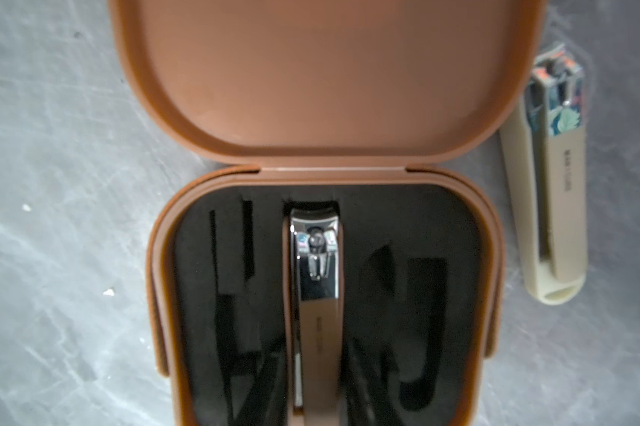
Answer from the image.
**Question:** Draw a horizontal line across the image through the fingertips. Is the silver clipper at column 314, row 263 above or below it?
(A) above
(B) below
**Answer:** (A) above

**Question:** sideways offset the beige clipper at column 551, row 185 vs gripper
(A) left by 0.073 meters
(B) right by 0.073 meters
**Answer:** (B) right by 0.073 meters

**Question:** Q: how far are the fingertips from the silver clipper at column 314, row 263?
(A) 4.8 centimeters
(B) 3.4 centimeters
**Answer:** (A) 4.8 centimeters

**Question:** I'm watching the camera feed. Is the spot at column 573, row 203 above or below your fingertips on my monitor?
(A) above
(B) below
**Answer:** (A) above

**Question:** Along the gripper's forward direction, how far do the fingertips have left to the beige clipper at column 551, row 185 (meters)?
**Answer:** 0.008 meters

